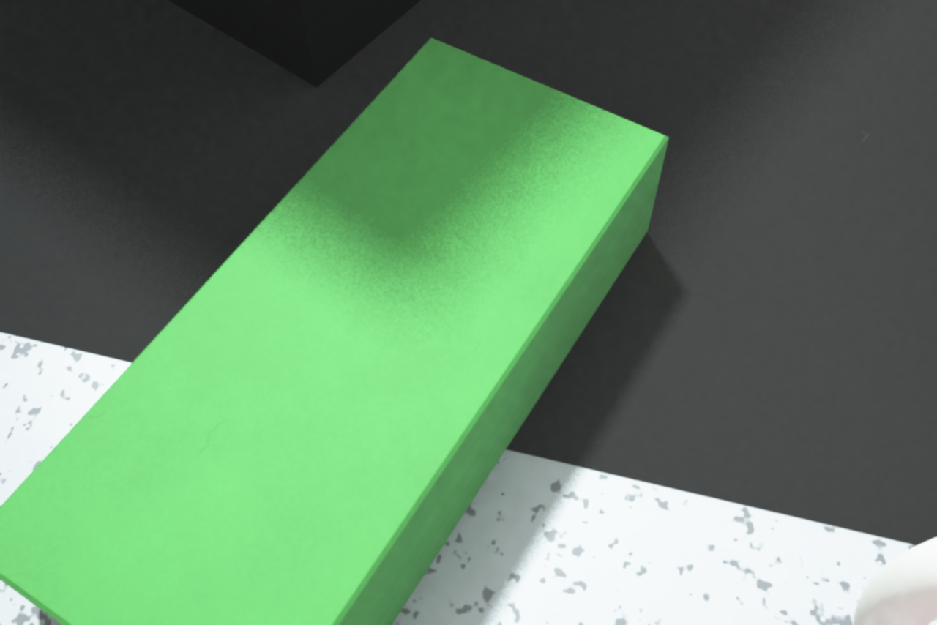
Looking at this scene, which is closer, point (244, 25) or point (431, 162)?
point (431, 162)

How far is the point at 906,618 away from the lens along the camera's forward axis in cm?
14.1

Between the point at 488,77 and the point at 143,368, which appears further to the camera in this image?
the point at 488,77

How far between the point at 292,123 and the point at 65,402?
101mm

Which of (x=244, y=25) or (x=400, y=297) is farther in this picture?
(x=244, y=25)

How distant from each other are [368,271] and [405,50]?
114 mm

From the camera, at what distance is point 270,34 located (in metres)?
0.28

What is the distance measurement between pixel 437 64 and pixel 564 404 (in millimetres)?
89

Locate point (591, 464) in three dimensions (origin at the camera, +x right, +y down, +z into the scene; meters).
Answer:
(0.028, 0.035, 0.222)

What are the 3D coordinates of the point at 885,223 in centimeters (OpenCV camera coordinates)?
(11.0, -2.4, 25.8)

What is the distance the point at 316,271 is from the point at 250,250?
1.6 cm

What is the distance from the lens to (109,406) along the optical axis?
19.0cm

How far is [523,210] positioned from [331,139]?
0.09 meters

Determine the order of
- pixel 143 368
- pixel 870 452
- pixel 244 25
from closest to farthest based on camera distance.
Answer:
pixel 143 368
pixel 870 452
pixel 244 25

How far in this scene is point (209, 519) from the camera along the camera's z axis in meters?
0.18

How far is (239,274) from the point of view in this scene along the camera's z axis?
0.21 m

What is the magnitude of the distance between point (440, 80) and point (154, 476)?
11.5 cm

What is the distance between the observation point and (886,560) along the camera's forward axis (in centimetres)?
20.9

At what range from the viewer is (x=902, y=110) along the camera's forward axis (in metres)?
0.28

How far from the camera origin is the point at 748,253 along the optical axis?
0.831 ft

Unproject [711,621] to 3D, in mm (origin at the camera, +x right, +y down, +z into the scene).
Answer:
(51, 64, 203)

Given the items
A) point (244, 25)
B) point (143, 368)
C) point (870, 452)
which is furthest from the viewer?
point (244, 25)

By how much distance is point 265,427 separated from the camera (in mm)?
187
